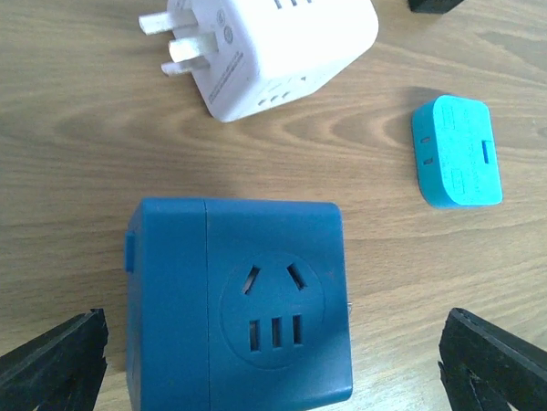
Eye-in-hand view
If the small teal block at x=457, y=152 were pushed sideways until it fit snugly against the white cube adapter, which way would it travel in the photo, right or left?
a. left
b. right
a
Cropping steadily from the left border, which object starts losing pixels first: the small teal block at x=457, y=152 or the white cube adapter?
a. the white cube adapter
b. the small teal block
a
Is it true that the small teal block at x=457, y=152 is closer to the camera than the white cube adapter?
a. yes
b. no
b
If you slide a card upward over the picture from the bottom, which of the white cube adapter or the plug disappears later?
a. the white cube adapter
b. the plug
a
